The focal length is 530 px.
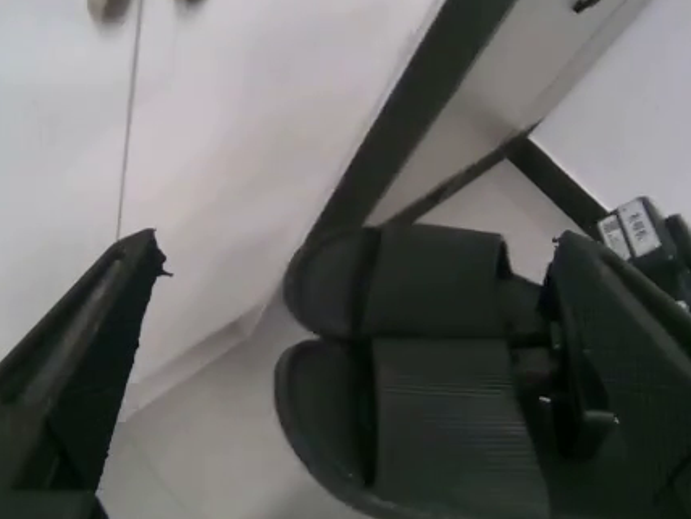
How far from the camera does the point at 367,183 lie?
1.826 feet

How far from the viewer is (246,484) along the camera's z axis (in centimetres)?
66.0

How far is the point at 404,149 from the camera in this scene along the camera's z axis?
1.667ft

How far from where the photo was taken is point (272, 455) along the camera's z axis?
2.295 feet

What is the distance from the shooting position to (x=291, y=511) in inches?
25.91

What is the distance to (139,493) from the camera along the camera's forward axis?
1.973 feet
